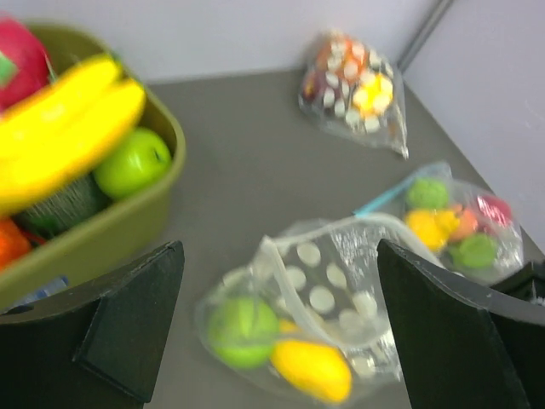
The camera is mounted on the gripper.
In a mirror-image copy of the picture, is the oval plastic fruit at (312, 366) farther right than the green apple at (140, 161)? Return JSON.

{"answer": "no"}

If a divider is placed between the green apple and the oval plastic fruit at (312, 366), on which side of it in the image does the green apple end up, right or left? Return JSON.

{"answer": "left"}

